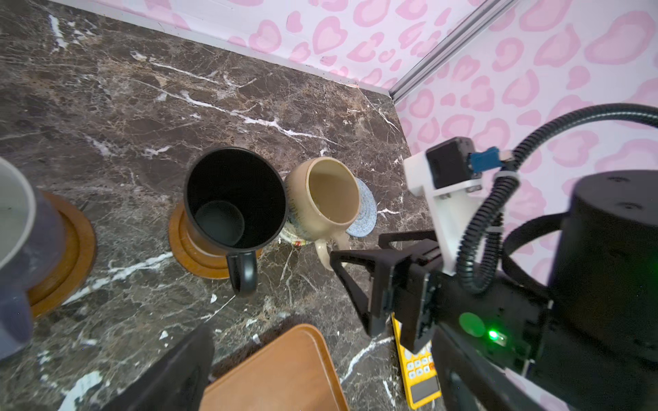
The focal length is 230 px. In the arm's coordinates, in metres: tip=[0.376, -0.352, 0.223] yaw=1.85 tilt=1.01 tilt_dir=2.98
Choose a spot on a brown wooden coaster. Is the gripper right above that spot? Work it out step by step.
Brown wooden coaster: at (53, 294)
Where the gripper would land: (211, 323)
Offset right in the picture ≈ -0.127 m
Offset up in the picture ≈ 0.024 m
Picture right, in the arm's axes = (cos(yaw), sin(yaw)) = (cos(1.85), sin(1.85)) = (-0.276, 0.961)
Picture up, in the arm's axes = (-sin(yaw), cos(yaw)) = (-0.961, -0.276)
Move = offset right · picture right + offset up · picture up = -0.127 · (-0.276, 0.961) + 0.024 · (-0.961, -0.276) = (0.012, -0.129) m
New position = tip + move = (0.376, -0.352) + (0.012, -0.129) = (0.388, -0.481) m
Distance to move = √(0.012² + (-0.129)²) = 0.130 m
Lined up (within 0.02 m)? 0.130 ≥ 0.02, so no
